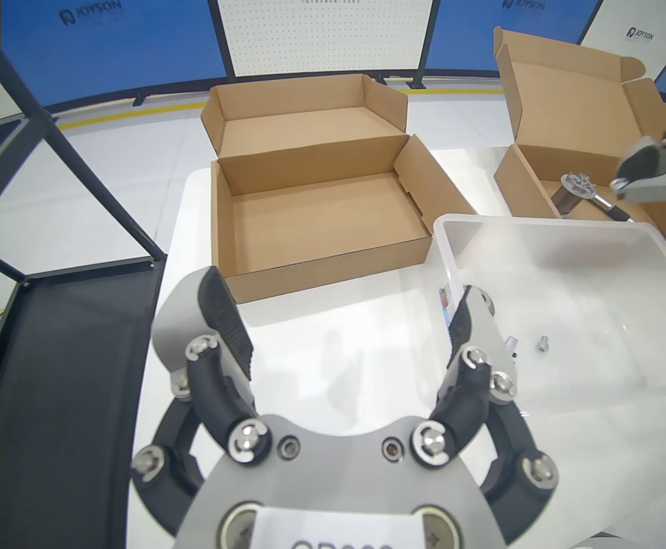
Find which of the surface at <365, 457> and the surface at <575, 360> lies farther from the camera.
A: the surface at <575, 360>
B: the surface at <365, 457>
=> A
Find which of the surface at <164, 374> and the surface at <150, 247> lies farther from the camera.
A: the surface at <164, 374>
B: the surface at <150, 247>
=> B
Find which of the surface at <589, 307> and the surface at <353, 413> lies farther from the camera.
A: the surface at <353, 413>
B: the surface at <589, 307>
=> B
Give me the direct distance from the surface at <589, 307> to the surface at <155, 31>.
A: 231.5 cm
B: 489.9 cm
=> A
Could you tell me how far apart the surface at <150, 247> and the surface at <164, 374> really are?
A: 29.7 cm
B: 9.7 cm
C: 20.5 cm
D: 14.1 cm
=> A
